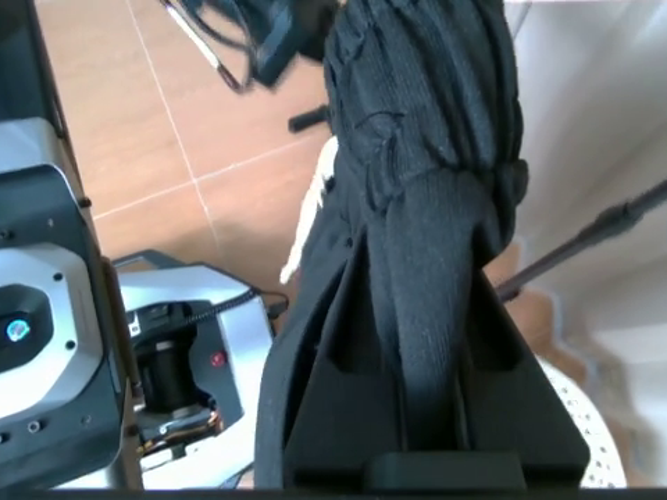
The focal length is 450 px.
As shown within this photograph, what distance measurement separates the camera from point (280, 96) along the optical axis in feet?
5.001

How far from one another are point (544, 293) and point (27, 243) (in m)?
1.308

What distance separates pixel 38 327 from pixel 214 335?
65.5 cm

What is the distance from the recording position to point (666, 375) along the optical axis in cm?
91.2

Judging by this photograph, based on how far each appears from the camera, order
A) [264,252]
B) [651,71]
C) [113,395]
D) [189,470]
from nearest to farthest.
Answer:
[113,395], [651,71], [189,470], [264,252]

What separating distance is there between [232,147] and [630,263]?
3.860 feet

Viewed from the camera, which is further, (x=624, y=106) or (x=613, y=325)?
(x=613, y=325)

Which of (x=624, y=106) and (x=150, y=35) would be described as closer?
(x=624, y=106)

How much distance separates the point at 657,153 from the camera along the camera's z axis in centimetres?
75.2

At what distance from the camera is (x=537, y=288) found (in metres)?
1.326

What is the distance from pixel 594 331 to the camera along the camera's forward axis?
3.530ft

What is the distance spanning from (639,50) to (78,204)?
810 mm

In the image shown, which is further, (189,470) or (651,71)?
(189,470)

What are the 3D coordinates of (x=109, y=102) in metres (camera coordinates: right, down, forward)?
(-0.718, -0.476, 1.494)

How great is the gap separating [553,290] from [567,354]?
196mm

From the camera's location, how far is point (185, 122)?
1484mm

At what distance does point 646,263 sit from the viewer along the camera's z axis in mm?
903

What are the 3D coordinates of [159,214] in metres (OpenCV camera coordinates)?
(-0.519, -0.105, 1.388)

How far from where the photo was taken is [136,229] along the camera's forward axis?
1372 mm

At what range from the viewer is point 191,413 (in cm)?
104.4

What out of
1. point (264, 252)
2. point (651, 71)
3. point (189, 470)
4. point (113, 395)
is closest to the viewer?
point (113, 395)

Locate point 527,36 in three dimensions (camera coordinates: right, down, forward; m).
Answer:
(0.401, -0.441, 0.881)

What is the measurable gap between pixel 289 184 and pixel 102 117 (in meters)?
0.634
